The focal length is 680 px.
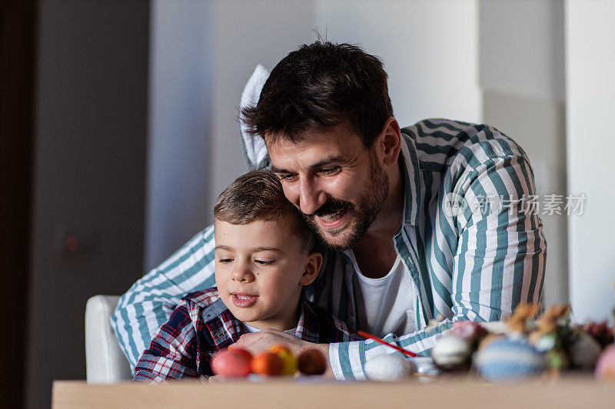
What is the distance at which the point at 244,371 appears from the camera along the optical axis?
2.27ft

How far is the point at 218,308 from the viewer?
4.57 feet

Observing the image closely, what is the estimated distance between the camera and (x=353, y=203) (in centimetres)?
133

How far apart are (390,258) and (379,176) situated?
220mm

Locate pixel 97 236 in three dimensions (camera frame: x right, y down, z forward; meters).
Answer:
(-0.78, 0.12, 2.54)

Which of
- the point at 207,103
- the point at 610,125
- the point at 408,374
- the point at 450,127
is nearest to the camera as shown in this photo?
the point at 408,374

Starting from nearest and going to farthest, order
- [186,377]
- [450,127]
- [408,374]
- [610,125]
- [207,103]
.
[408,374] → [186,377] → [450,127] → [610,125] → [207,103]

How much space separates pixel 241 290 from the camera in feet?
4.34

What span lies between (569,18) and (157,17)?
1.49m

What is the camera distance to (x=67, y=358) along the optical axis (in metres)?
2.41

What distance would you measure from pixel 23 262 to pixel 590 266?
1.88 meters

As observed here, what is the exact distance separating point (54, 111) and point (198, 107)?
1.76ft

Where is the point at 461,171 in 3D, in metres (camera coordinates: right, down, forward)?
(0.31, -0.07, 1.39)

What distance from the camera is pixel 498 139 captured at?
4.66ft

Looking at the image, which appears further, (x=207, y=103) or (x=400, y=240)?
(x=207, y=103)

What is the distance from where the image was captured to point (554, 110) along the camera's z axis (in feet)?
9.02

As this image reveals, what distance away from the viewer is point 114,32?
8.62 ft

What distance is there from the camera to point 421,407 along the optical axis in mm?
521

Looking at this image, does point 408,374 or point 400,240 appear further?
point 400,240

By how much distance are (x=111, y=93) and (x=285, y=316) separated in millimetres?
1519

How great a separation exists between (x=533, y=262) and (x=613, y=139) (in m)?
0.92

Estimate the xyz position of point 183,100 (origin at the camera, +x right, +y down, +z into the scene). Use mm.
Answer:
(-454, -380, 2490)

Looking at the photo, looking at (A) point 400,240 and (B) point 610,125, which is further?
(B) point 610,125
